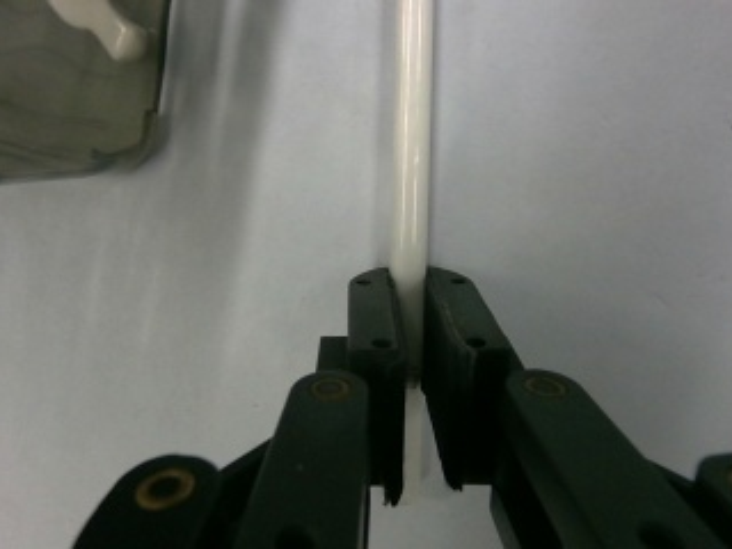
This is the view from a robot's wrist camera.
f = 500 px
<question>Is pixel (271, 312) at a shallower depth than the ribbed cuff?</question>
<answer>Can't see any ribbed cuff.</answer>
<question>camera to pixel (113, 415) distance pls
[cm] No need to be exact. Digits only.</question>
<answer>12</answer>
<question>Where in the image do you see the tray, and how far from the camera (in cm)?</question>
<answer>(19, 104), 7 centimetres</answer>
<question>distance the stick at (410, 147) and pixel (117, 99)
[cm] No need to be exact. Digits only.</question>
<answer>5</answer>
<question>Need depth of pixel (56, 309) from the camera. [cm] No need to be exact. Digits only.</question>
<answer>12</answer>
